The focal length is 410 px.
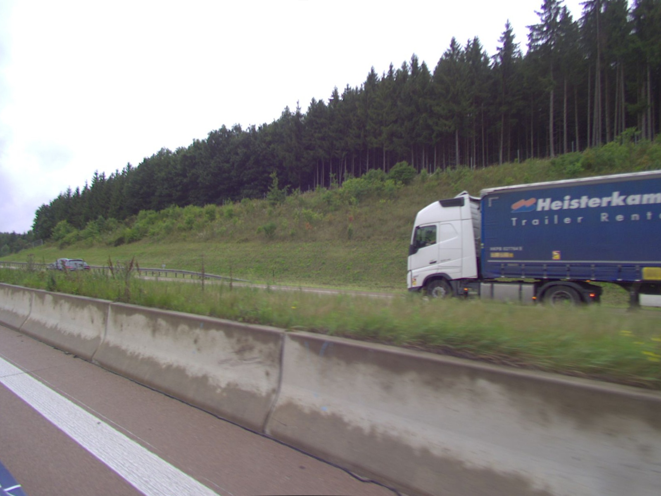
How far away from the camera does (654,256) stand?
11.3 m

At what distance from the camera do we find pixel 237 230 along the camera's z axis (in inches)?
2131

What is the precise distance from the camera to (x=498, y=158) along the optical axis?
250ft

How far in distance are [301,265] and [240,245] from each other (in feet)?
47.8

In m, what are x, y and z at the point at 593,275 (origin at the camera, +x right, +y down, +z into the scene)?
(7.37, 0.75, 12.09)

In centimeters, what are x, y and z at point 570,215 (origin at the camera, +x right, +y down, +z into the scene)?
(697, -92, 1248)

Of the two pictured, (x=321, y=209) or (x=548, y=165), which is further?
(x=321, y=209)

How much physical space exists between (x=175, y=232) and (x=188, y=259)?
65.0 ft

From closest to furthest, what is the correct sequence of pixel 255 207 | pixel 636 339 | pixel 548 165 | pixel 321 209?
pixel 636 339 < pixel 548 165 < pixel 321 209 < pixel 255 207

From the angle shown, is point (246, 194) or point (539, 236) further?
point (246, 194)

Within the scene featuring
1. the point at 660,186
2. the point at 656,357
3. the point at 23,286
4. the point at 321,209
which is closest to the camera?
the point at 656,357

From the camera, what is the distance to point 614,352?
7.42ft

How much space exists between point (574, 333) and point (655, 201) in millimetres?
11498

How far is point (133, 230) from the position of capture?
231 feet

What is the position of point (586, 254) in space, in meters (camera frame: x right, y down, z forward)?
(7.25, 0.18, 12.24)

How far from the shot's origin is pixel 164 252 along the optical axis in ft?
186

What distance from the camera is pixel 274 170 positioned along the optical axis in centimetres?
7333

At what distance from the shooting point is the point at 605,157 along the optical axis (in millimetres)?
36411

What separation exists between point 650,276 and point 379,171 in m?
42.7

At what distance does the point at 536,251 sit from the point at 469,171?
3432cm

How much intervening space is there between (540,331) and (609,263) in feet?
36.5

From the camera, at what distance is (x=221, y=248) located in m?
49.6

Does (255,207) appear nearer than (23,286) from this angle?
No
